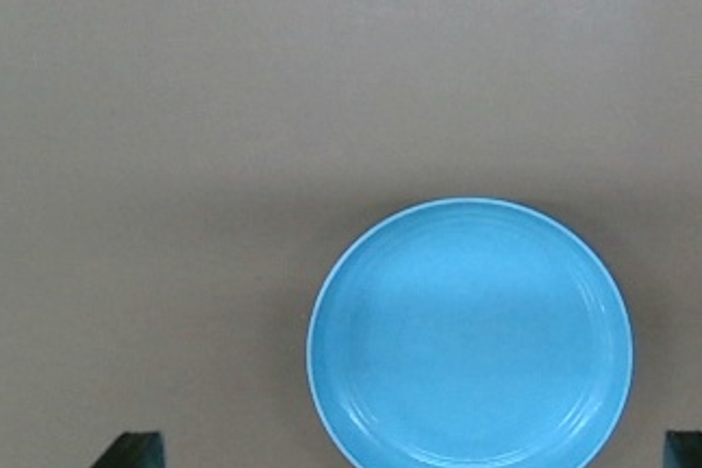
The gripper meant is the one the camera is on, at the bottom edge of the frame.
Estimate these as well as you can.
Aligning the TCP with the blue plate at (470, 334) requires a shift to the right.
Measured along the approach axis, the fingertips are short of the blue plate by 35.9cm.
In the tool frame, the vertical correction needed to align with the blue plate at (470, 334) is 9.7cm down.
